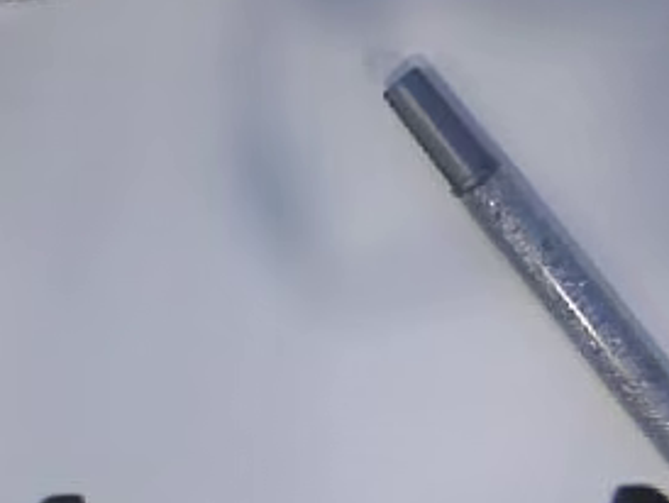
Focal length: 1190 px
Operator: I'd like to know the distance between the silver glue pen at (562, 277) and the spot at pixel (572, 355). [mm] Answer in JSON.
Robot: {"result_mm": 25}
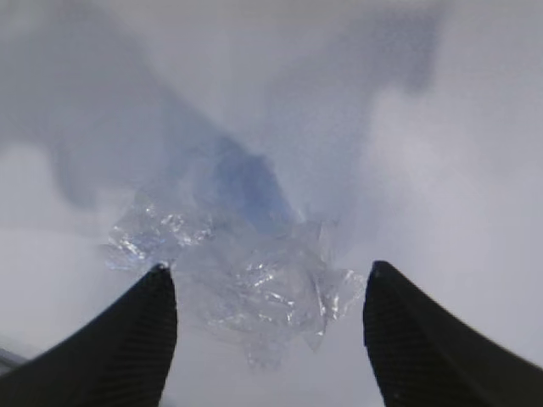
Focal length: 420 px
Operator: I'd like to know the distance between the spot at pixel (211, 293) and the crumpled plastic sheet at (242, 275). [mm] Answer in JSON.
Robot: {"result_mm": 14}
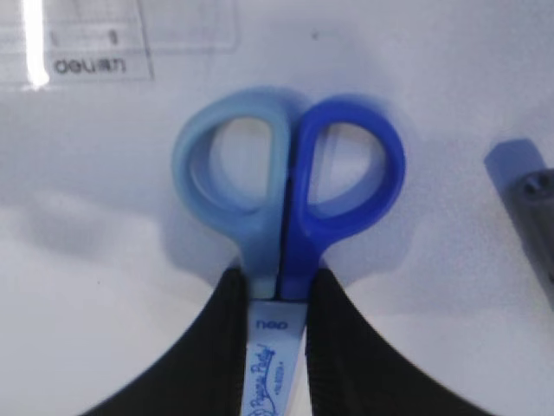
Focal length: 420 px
Operator: I'd like to know the distance between the blue-handled scissors at (287, 185) and the spot at pixel (144, 390). [mm] Answer in JSON.
Robot: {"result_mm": 52}
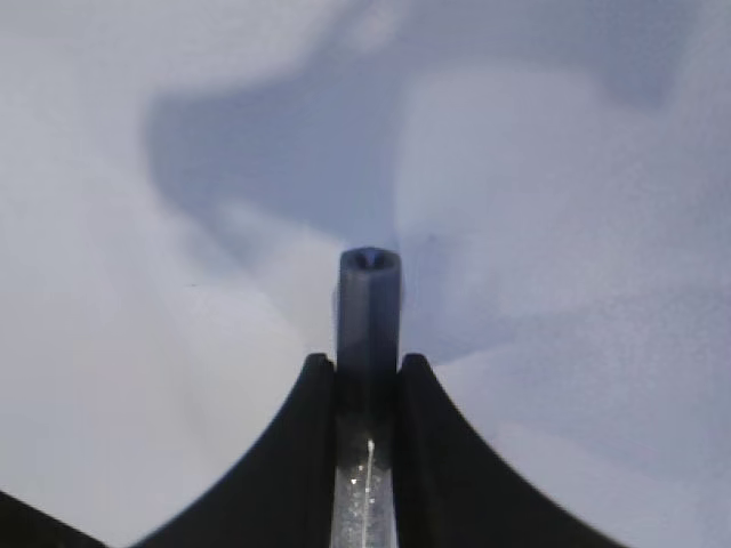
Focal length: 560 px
Operator: I'd like to know the distance between the spot at pixel (613, 172) and the silver glue stick at (368, 332). [mm] Answer in JSON.
Robot: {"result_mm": 55}
